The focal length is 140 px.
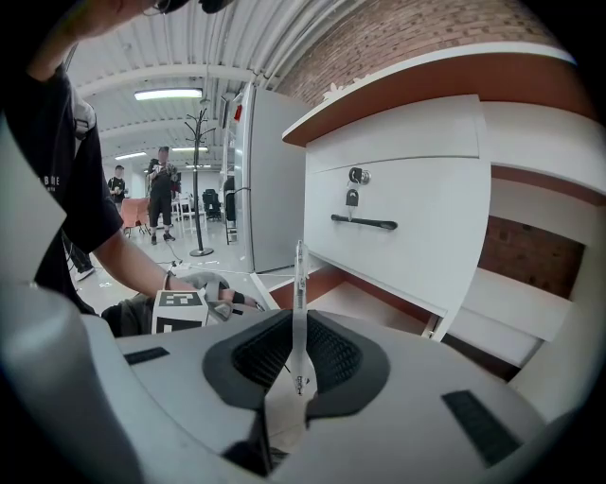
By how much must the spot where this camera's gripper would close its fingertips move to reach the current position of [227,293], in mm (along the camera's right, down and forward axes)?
(-110, 30, 99)

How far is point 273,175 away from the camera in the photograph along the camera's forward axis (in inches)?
41.25

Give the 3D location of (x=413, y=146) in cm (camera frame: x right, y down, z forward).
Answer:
(13.7, -11.6, 13.0)

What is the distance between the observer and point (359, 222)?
0.203 metres

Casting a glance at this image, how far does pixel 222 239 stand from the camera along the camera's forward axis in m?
2.219

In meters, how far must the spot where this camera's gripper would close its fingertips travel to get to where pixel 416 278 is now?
0.162

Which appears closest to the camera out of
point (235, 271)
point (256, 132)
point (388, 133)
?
point (388, 133)

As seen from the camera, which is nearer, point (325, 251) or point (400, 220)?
point (400, 220)

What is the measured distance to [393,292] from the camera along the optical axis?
7.21 inches

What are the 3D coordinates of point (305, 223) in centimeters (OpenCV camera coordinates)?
(0.9, -4.3, 34.8)

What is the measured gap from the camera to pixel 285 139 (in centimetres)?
28.2

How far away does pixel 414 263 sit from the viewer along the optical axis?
0.155m

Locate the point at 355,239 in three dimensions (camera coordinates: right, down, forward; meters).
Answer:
(0.090, -0.002, 0.231)

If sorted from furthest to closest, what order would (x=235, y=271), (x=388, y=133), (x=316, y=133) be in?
(x=235, y=271) → (x=316, y=133) → (x=388, y=133)

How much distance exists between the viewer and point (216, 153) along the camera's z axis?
14.382 ft

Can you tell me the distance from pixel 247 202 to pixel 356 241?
0.952 metres

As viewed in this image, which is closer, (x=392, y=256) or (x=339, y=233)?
(x=392, y=256)

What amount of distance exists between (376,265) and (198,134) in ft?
7.075

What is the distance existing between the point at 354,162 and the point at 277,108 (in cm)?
121.1

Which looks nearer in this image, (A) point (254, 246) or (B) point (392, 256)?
(B) point (392, 256)

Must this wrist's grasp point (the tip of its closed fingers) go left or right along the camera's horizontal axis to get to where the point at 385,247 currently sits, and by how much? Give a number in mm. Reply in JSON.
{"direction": "right", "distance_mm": 127}

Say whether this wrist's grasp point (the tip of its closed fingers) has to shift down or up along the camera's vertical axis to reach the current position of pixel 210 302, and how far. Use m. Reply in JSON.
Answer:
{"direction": "down", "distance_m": 0.030}

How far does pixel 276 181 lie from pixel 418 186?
3.522 ft

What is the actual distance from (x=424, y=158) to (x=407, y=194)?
4.9cm

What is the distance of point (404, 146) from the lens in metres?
0.139

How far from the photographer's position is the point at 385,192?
17.5 cm

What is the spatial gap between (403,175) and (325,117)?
157mm
